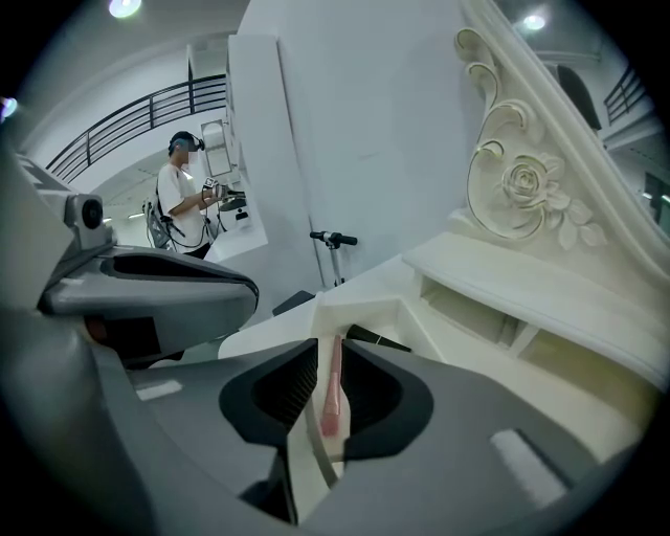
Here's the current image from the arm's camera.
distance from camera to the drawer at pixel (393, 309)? Roughly 18.2 centimeters
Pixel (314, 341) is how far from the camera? Roughly 9.9 centimeters
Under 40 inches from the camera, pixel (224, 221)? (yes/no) No
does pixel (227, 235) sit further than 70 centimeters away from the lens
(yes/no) Yes
